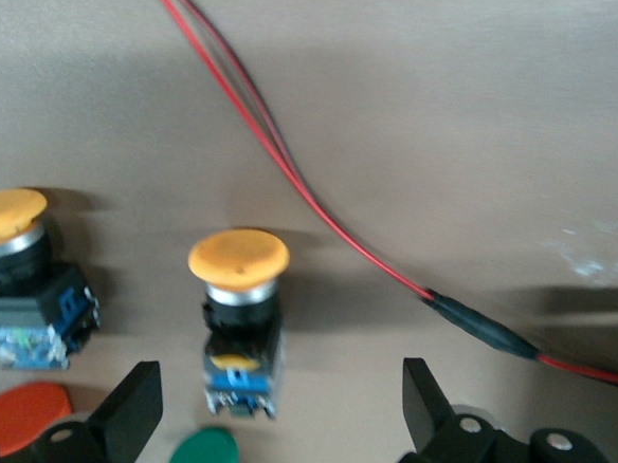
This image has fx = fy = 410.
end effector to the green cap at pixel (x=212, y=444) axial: 2.1 inches.
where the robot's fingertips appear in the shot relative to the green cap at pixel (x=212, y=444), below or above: Above.
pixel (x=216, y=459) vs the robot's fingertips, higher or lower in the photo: Lower.
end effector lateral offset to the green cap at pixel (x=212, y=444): Left by 1.7 inches.
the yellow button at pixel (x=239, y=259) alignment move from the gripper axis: Left by 0.7 inches, up by 1.8 inches.
